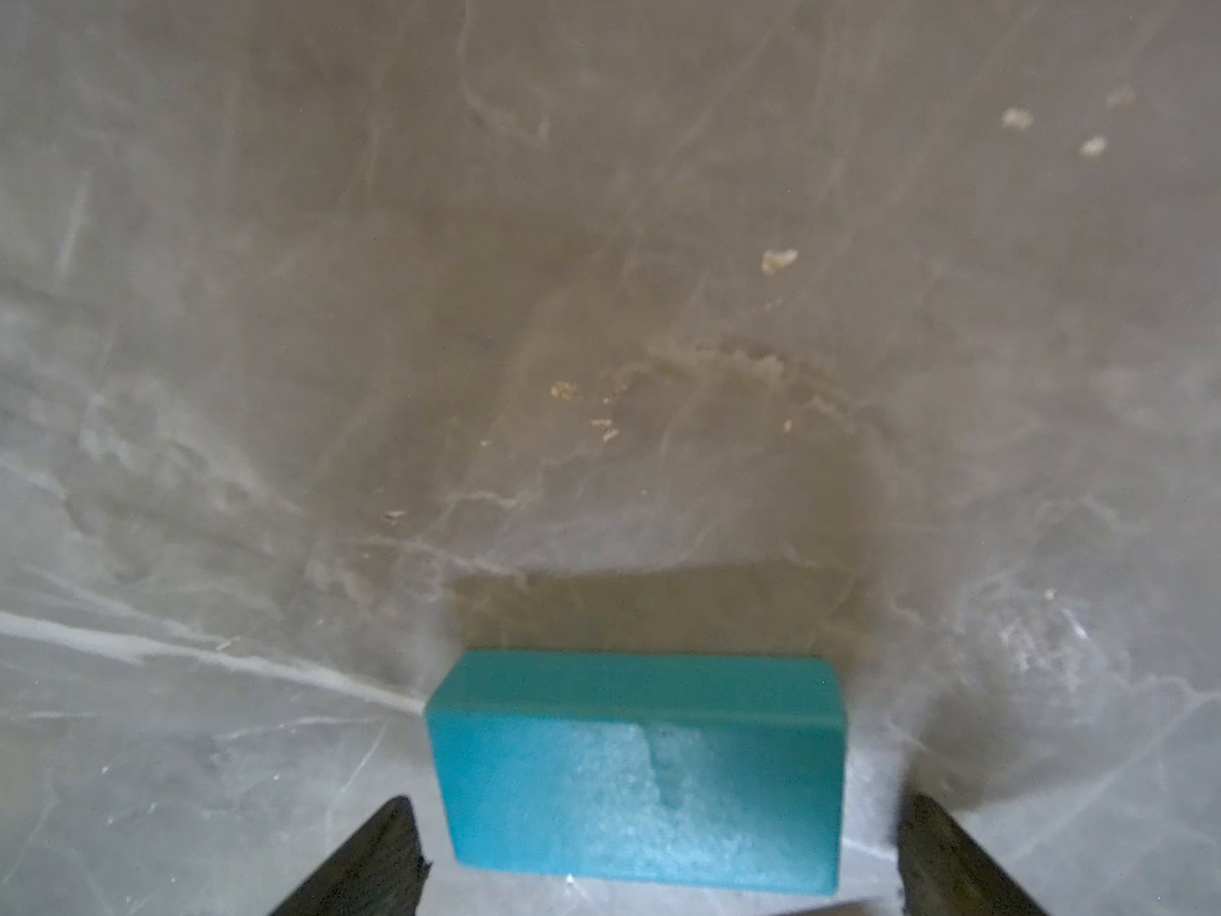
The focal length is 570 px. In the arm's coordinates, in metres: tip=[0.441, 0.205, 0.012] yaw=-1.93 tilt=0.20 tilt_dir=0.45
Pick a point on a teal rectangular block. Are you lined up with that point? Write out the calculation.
Teal rectangular block: pixel (614, 767)
Going straight down, the gripper lands at: (636, 826)
Error right in the image ≈ -0.002 m
Error up in the image ≈ 0.020 m
Image right, in the arm's axes = (cos(yaw), sin(yaw)) = (cos(-1.93), sin(-1.93)) = (-0.352, -0.936)
Image up, in the arm's axes = (-sin(yaw), cos(yaw)) = (0.936, -0.352)
Move = error right × image right + error up × image up = -0.002 × (-0.352, -0.936) + 0.020 × (0.936, -0.352) = (0.019, -0.005) m
New position = tip + move = (0.441, 0.205) + (0.019, -0.005) = (0.460, 0.200) m
Distance to move = √(0.019² + (-0.005)²) = 0.01965 m
Lined up (within 0.02 m)? 0.01965 < 0.02, so yes
